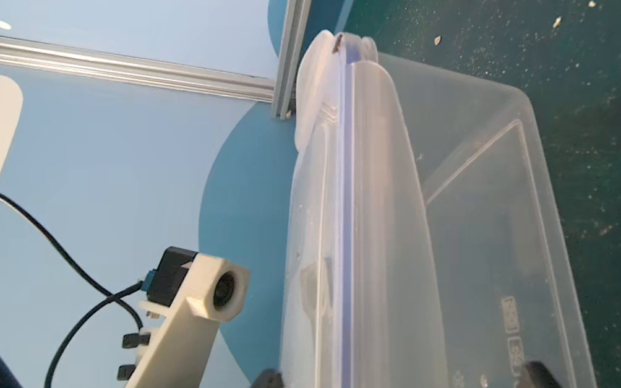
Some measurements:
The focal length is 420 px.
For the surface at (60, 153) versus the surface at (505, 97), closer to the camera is the surface at (505, 97).
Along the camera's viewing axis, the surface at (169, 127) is 79.9 centimetres out.
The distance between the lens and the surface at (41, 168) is 75.8 centimetres.
